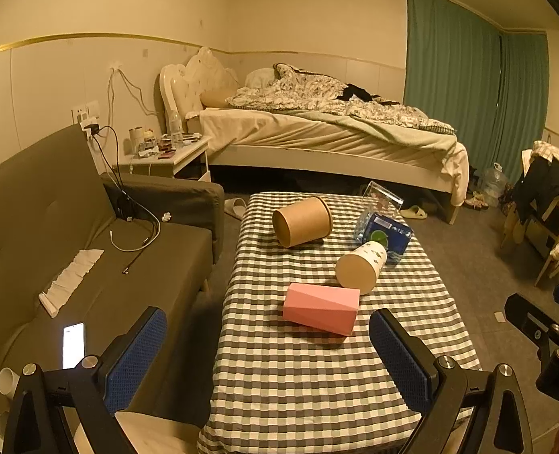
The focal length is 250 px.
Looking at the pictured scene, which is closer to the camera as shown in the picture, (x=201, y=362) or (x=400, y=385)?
(x=400, y=385)

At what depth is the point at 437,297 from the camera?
0.369 m

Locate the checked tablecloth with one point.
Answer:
[300,382]

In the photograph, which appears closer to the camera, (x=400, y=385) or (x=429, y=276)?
(x=400, y=385)

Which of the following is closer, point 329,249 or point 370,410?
point 370,410

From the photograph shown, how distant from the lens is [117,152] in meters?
1.049

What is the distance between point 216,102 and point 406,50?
237.3cm

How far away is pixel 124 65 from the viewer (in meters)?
0.914

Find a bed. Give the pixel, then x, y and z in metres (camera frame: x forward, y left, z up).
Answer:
[317,125], at (1.388, -0.229, 0.608)

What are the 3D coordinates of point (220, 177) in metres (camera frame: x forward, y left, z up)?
(1.825, 0.445, 0.383)

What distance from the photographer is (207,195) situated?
838 millimetres

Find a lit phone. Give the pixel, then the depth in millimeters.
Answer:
(74,344), 403 millimeters

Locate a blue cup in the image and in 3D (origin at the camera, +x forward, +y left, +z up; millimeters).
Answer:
[387, 236], at (433, -202, -15)

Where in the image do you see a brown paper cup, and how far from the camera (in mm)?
[302,222], 436 mm

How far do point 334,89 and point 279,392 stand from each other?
2023 millimetres

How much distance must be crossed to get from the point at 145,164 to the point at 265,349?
3.431ft

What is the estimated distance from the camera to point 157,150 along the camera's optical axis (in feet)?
3.592

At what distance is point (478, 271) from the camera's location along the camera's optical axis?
3.804 ft

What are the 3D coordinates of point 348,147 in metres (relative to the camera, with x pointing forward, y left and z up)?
(1.420, -0.426, 0.490)

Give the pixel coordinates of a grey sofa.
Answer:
[35, 222]

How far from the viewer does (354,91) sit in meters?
1.816

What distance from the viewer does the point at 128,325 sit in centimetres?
50.2

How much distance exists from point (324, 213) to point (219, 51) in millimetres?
2581
